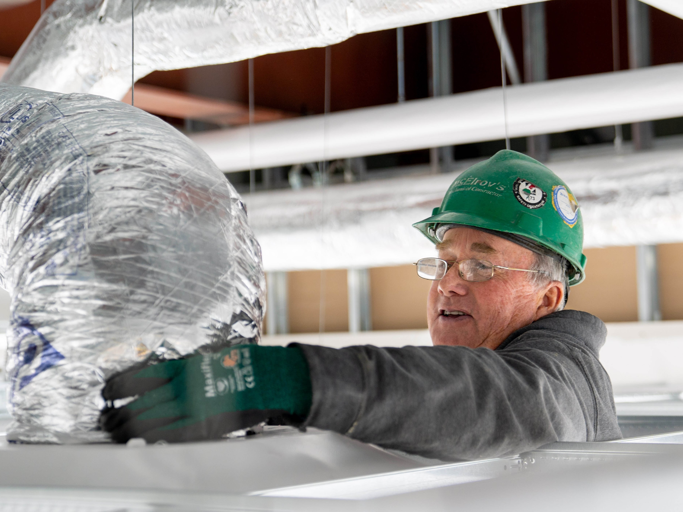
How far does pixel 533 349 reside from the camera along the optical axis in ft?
3.82

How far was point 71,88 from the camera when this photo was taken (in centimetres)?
231

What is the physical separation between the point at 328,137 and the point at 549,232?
81.4 inches

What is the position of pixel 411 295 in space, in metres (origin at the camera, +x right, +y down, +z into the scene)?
(0.54, 0.31, 5.63)

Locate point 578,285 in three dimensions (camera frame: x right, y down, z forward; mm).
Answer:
(1616, 205, 5022)

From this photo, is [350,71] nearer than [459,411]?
No

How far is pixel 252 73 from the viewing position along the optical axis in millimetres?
4106

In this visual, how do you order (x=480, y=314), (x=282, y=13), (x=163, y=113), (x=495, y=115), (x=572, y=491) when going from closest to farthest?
(x=572, y=491)
(x=480, y=314)
(x=282, y=13)
(x=495, y=115)
(x=163, y=113)

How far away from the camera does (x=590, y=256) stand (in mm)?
4947

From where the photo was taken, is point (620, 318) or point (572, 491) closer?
point (572, 491)

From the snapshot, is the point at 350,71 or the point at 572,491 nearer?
the point at 572,491

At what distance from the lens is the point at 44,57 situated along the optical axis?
225 cm

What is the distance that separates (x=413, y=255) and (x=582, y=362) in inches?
104

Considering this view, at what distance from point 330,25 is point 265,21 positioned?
0.60 ft

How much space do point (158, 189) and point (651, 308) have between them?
4393 mm

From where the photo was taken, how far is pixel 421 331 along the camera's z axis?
208 inches

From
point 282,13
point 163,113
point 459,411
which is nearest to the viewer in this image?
point 459,411

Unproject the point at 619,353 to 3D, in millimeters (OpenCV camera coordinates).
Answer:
(1744, 611, 4603)

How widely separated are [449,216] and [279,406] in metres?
0.88

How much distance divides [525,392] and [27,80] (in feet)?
6.31

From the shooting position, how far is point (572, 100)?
2.99 meters

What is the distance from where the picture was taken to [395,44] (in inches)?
194

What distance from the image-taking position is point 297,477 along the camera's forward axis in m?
0.72
